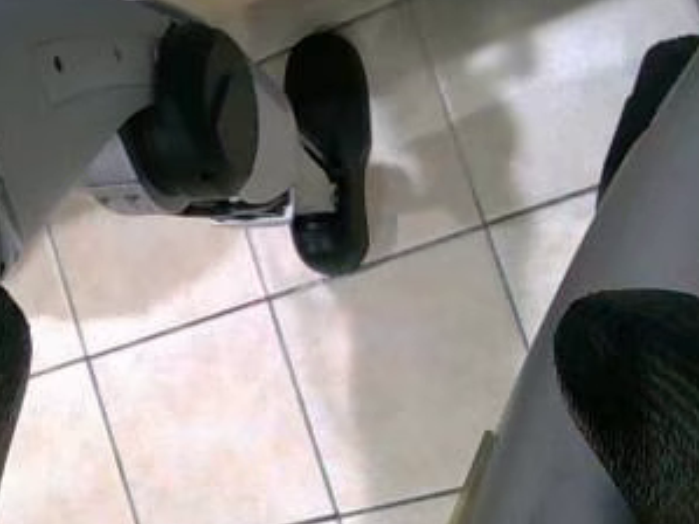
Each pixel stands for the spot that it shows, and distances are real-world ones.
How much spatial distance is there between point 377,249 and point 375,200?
0.037 m

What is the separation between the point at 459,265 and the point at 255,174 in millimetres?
287

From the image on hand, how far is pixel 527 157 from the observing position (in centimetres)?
67.6

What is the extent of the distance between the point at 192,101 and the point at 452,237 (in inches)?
14.16

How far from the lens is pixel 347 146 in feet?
2.256

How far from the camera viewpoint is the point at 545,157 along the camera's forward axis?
0.672 meters

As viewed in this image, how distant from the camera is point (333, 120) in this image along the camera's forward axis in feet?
2.255

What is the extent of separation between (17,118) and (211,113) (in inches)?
4.97

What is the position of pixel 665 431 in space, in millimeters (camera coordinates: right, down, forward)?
(28, 15, 89)

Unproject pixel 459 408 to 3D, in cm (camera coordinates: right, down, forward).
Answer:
(7.9, 10.7, 70.5)

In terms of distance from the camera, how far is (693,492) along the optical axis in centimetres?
8.5

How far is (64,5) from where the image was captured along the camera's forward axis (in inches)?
11.78

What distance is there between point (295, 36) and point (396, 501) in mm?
362

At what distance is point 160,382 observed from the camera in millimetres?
778

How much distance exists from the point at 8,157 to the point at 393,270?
0.480m

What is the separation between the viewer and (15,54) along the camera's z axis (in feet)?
0.857

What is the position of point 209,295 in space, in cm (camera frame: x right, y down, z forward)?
(-11.3, 2.7, 75.2)

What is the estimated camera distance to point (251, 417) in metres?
0.757

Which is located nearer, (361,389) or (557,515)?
(557,515)
